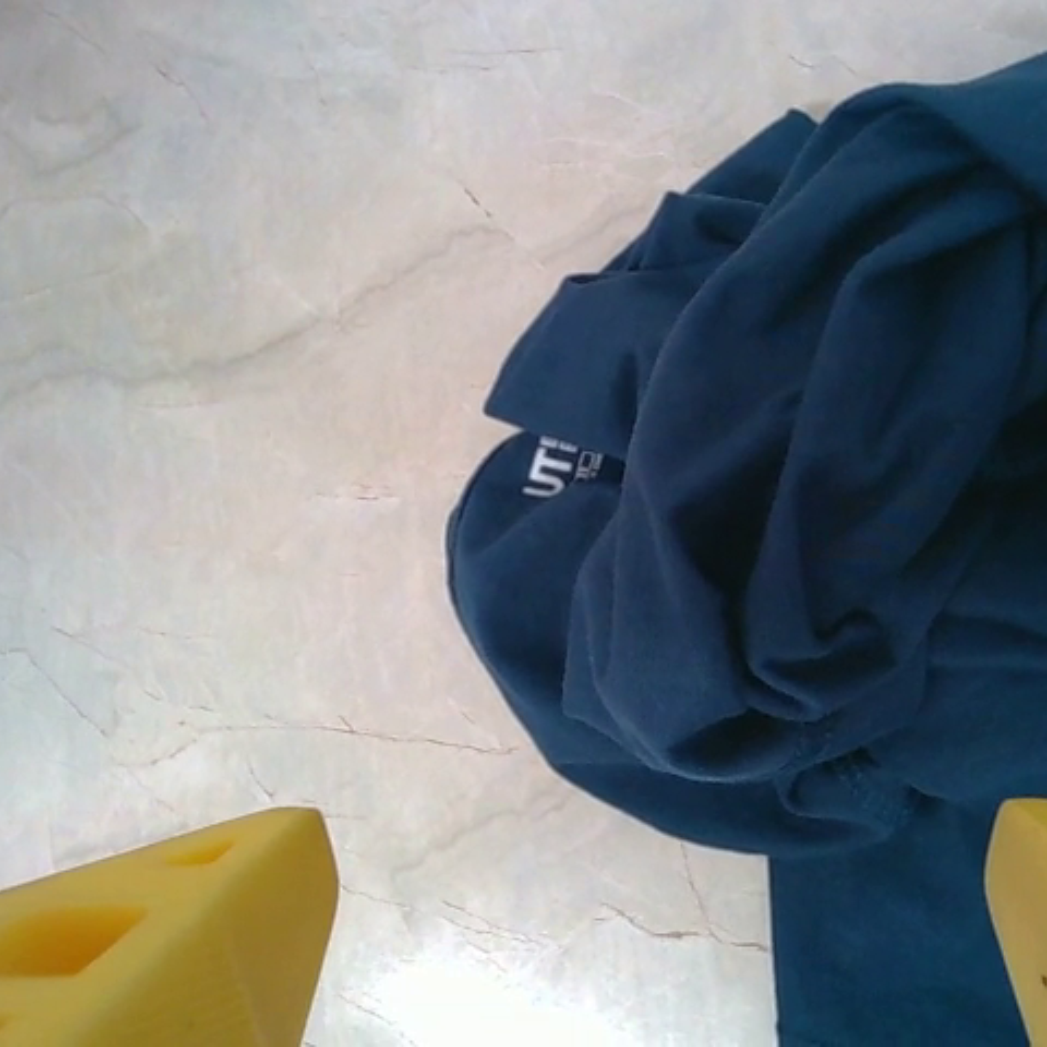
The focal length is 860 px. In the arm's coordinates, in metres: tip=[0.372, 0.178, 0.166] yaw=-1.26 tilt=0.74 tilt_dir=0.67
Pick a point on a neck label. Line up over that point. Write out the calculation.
Neck label: pixel (561, 467)
Going straight down, the gripper lands at: (806, 783)
Error right in the picture ≈ -0.067 m
Error up in the picture ≈ 0.086 m
Picture right, in the arm's axes = (cos(yaw), sin(yaw)) = (cos(-1.26), sin(-1.26)) = (0.306, -0.952)
Picture up, in the arm's axes = (-sin(yaw), cos(yaw)) = (0.952, 0.306)
Move = error right * picture right + error up * picture up = -0.067 * (0.306, -0.952) + 0.086 * (0.952, 0.306) = (0.061, 0.090) m
New position = tip + move = (0.372, 0.178) + (0.061, 0.090) = (0.433, 0.268) m
Length of the move = sqrt(0.061^2 + 0.090^2) = 0.109 m
Already lined up (within 0.02 m)? 0.109 >= 0.02, so no
